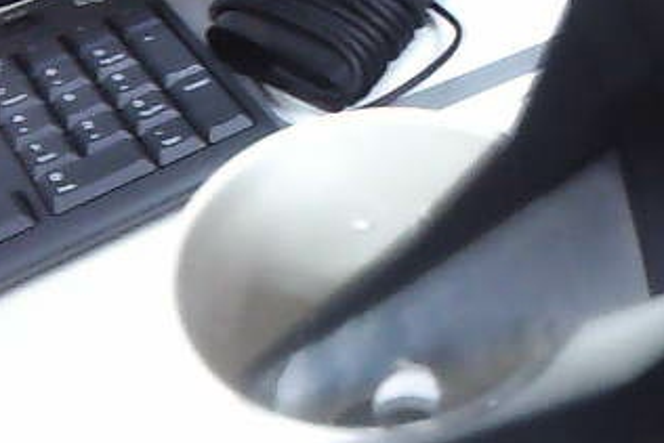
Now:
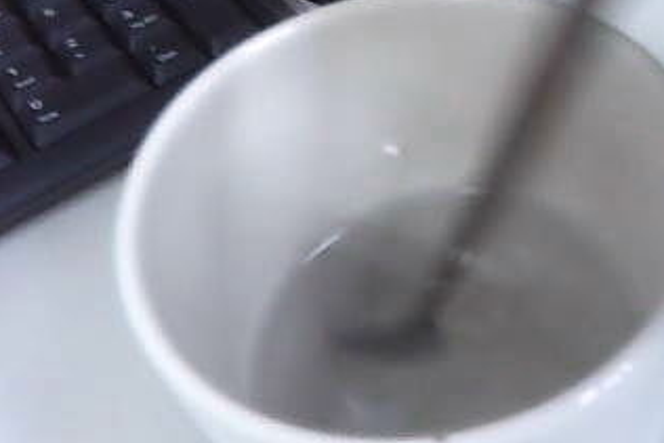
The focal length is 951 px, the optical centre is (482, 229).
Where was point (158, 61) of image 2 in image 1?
[163, 145]
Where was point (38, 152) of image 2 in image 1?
[56, 217]
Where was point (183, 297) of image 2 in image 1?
[203, 335]
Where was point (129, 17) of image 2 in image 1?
[139, 105]
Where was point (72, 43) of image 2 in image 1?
[88, 125]
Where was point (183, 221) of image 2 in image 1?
[205, 280]
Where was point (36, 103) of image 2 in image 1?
[56, 176]
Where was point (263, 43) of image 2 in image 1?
[271, 151]
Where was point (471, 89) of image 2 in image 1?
[424, 190]
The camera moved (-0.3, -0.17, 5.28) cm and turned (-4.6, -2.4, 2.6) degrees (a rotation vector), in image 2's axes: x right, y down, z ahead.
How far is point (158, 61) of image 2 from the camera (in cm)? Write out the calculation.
In image 1: (163, 145)
Lens distortion: small
Without the rotation = (163, 145) rotated by (4.6, 2.4, -2.6) degrees = (199, 83)
Shift in x = 199 − 158 = 41 px
Pixels from centre = 199 − 482 = -283 px
Depth = (focal length × move right − pixels from centre × move ahead) ÷ shift = (951 × (-0.3) − (-283) × 5.28) ÷ 41 = (-285.3 − (-1494.24)) ÷ 41 = 1208.94 ÷ 41 = 29.5 cm
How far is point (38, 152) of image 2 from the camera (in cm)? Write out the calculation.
In image 1: (56, 217)
Lens distortion: small
Without the rotation = (56, 217) rotated by (4.6, 2.4, -2.6) degrees = (100, 160)
Shift in x = 100 − 38 = 62 px
Pixels from centre = 100 − 482 = -382 px
Depth = (focal length × move right − pixels from centre × move ahead) ÷ shift = (951 × (-0.3) − (-382) × 5.28) ÷ 62 = (-285.3 − (-2016.96)) ÷ 62 = 1731.66 ÷ 62 = 27.9 cm
